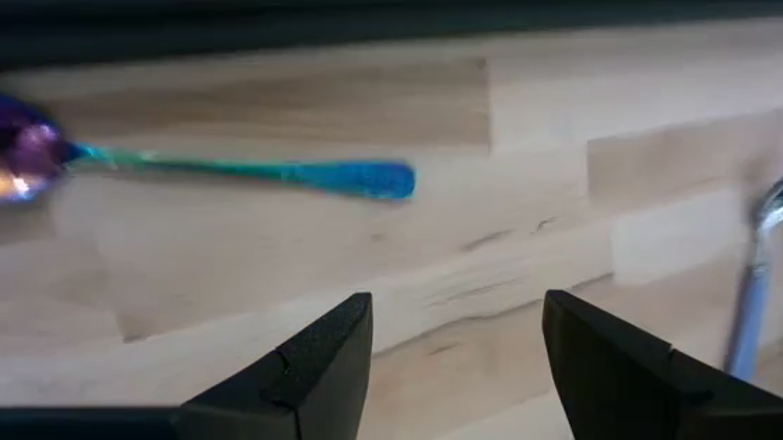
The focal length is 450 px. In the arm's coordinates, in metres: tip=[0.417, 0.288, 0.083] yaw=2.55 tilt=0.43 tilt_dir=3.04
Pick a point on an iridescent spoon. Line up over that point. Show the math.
Iridescent spoon: pixel (21, 154)
Where the gripper would land: (364, 246)
Error right in the picture: about -0.108 m
Error up in the picture: about 0.038 m
Picture right, in the arm's axes = (cos(yaw), sin(yaw)) = (cos(2.55), sin(2.55)) = (-0.830, 0.558)
Picture up, in the arm's axes = (-sin(yaw), cos(yaw)) = (-0.558, -0.830)
Move = error right * picture right + error up * picture up = -0.108 * (-0.830, 0.558) + 0.038 * (-0.558, -0.830) = (0.068, -0.092) m
New position = tip + move = (0.417, 0.288) + (0.068, -0.092) = (0.485, 0.196) m
Length of the move = sqrt(0.068^2 + (-0.092)^2) = 0.114 m
Lined up before moving (within 0.02 m)? 0.114 >= 0.02, so no
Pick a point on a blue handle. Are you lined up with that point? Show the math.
Blue handle: pixel (755, 284)
Where the gripper would land: (364, 246)
Error right in the picture: about 0.263 m
Error up in the picture: about -0.045 m
Picture right, in the arm's axes = (cos(yaw), sin(yaw)) = (cos(2.55), sin(2.55)) = (-0.830, 0.558)
Picture up, in the arm's axes = (-sin(yaw), cos(yaw)) = (-0.558, -0.830)
Move = error right * picture right + error up * picture up = 0.263 * (-0.830, 0.558) + (-0.045) * (-0.558, -0.830) = (-0.193, 0.184) m
New position = tip + move = (0.417, 0.288) + (-0.193, 0.184) = (0.224, 0.472) m
Length of the move = sqrt((-0.193)^2 + 0.184^2) = 0.267 m
Lined up (within 0.02 m)? 0.267 >= 0.02, so no
